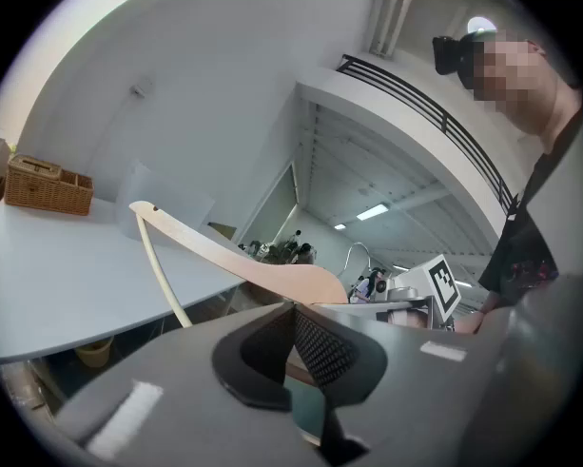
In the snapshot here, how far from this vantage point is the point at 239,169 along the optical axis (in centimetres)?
131.2

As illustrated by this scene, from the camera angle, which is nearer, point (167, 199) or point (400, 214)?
point (167, 199)

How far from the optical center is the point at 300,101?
136.8 cm

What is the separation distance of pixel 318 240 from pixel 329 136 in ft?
11.621

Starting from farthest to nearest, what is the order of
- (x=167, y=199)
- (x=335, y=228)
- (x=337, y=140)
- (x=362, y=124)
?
(x=335, y=228) > (x=337, y=140) > (x=362, y=124) > (x=167, y=199)

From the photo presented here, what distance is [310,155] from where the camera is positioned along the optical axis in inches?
105.98

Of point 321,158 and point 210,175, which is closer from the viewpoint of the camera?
point 210,175

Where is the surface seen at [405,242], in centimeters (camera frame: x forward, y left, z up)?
(352.1, -331.7, -24.4)

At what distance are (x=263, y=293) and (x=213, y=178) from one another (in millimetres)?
2109

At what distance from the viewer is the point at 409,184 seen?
1.834 m

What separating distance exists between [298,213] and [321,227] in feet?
3.273

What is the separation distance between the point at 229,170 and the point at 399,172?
2.305m

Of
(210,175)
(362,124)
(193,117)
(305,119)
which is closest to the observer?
(193,117)

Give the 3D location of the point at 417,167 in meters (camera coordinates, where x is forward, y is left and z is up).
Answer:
(1.488, -1.714, 0.905)

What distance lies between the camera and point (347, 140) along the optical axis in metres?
1.863

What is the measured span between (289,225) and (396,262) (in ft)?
15.331

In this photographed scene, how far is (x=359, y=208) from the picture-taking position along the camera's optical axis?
3.562m

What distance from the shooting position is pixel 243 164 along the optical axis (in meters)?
1.320

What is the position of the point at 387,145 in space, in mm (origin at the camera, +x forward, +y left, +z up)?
(1525, -1277, 1187)

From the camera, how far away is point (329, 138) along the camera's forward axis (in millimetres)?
2014

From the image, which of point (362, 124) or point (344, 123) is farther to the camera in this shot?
point (344, 123)

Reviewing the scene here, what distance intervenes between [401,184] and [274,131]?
2.098 metres

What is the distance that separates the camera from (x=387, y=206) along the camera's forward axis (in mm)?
2212
